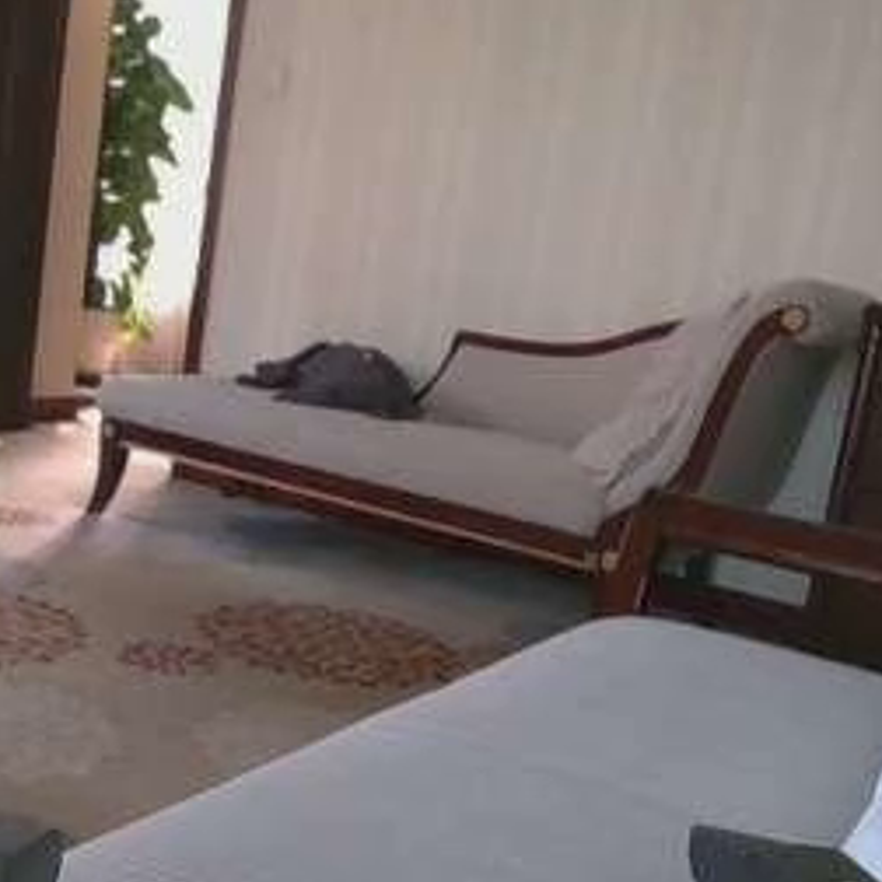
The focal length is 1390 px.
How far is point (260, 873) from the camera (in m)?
0.862
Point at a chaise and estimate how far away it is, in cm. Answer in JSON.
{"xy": [533, 449], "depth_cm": 340.8}
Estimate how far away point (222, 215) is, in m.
4.464
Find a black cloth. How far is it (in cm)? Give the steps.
Location: (341, 379)
Edge pixels: (263, 364), (412, 387)
Size in pixels = √((412 − 263)² + (387 − 364)²) = 151 px
Real size ≈ 45.9 cm
Depth = focal length × real size / size in pixels = 1390 × 45.9 / 151 = 422.5 cm
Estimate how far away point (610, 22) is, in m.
3.734
